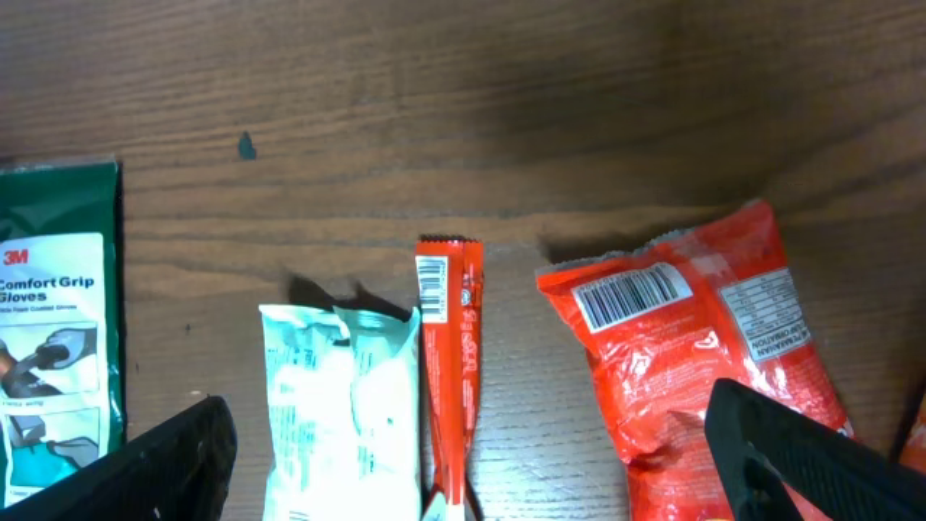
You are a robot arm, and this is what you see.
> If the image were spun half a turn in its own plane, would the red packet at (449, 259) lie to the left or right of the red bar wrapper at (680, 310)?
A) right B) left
A
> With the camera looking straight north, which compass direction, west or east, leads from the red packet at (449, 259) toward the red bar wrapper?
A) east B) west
A
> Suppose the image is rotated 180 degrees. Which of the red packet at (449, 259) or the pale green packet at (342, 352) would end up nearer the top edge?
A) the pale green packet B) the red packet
A
